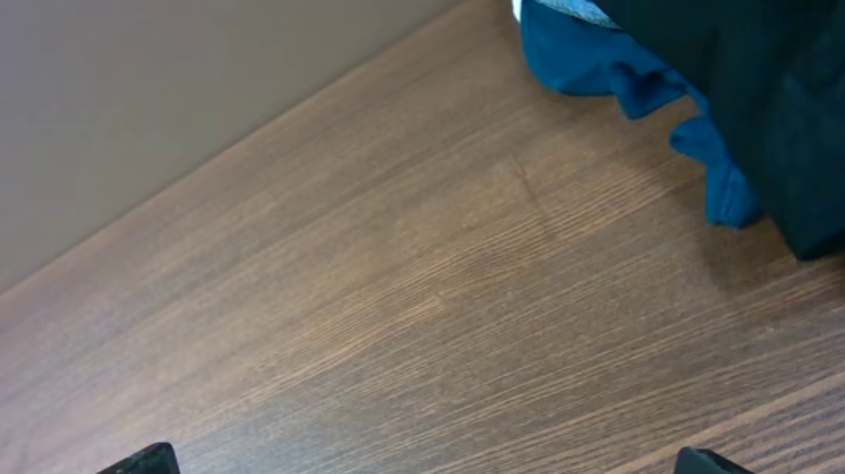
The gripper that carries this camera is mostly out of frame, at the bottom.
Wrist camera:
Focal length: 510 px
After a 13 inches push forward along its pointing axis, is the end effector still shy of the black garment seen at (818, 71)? No.
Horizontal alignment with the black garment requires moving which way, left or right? Right.
